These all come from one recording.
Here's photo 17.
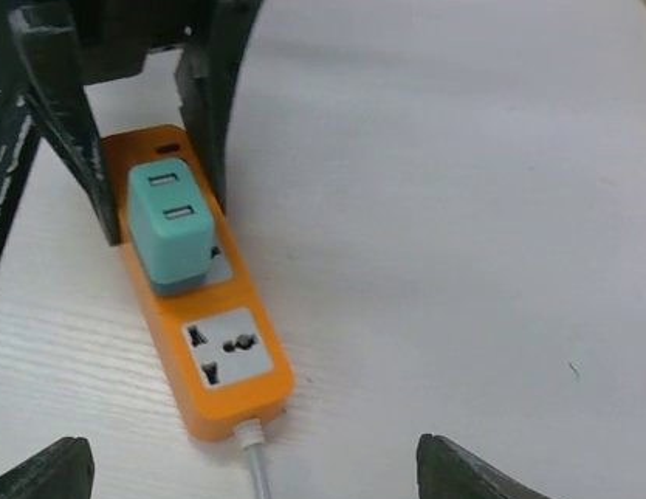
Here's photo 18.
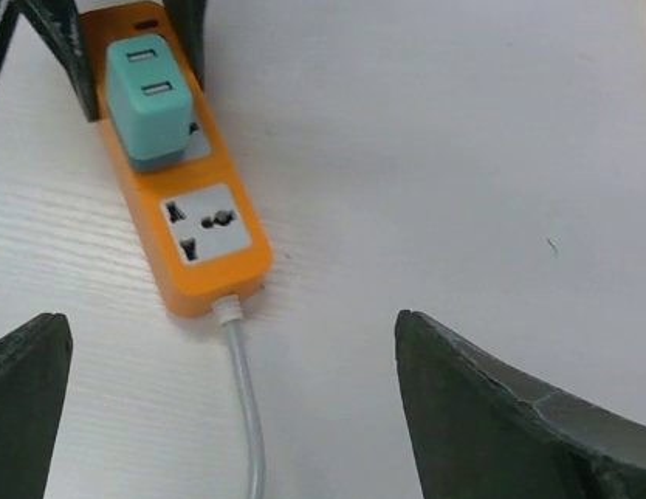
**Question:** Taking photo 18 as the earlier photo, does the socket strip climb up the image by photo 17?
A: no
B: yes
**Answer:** A

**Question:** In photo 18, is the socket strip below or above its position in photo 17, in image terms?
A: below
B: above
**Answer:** B

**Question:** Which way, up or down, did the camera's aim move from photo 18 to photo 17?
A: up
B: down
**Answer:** A

